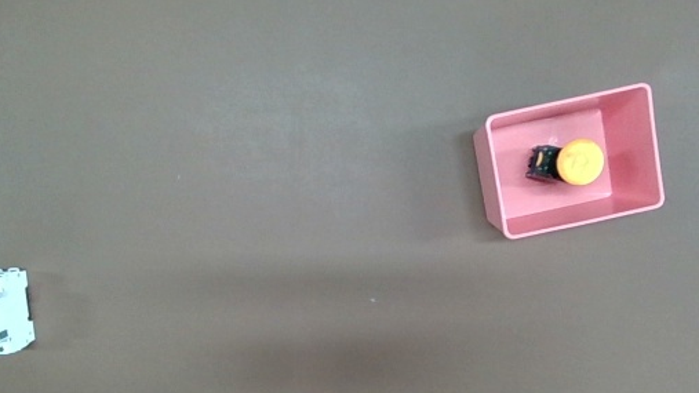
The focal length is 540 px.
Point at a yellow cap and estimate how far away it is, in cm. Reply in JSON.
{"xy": [579, 159], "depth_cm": 44.7}
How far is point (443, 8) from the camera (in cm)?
50.9
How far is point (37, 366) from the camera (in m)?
0.555
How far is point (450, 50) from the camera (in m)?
0.515
